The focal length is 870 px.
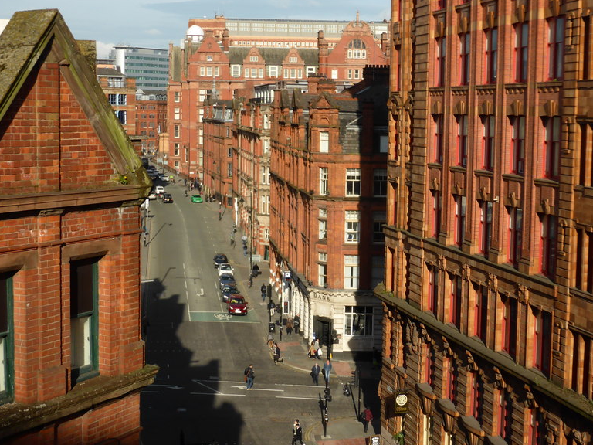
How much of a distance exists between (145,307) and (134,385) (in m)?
61.1

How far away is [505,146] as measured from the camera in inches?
1371

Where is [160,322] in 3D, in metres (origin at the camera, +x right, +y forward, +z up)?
(-11.38, 73.35, -8.40)

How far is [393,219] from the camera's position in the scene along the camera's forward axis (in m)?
46.9

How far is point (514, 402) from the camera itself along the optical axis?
34.1 metres

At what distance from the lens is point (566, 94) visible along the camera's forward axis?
30.2m

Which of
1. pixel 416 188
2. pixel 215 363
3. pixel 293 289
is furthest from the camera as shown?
pixel 293 289

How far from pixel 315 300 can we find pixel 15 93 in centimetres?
5391

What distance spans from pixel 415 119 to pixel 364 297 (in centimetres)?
2548

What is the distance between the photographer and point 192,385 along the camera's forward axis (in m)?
57.1

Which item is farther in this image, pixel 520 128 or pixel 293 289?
pixel 293 289

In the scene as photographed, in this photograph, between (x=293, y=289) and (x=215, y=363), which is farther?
(x=293, y=289)

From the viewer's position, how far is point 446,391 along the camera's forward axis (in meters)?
40.4

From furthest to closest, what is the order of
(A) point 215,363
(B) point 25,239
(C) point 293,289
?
(C) point 293,289, (A) point 215,363, (B) point 25,239

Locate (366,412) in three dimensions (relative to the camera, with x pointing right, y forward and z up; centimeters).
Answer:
(404, 5047, -1098)

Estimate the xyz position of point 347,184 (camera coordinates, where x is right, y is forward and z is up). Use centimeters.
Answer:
(392, 6632, 292)

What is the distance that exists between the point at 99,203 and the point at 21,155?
6.31 feet

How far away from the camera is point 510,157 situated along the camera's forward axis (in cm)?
3489

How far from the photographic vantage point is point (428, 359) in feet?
140

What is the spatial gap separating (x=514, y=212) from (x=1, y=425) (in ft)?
80.6

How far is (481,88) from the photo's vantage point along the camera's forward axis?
3683 centimetres

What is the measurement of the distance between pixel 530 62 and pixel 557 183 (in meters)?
4.82

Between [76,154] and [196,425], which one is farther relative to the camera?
[196,425]
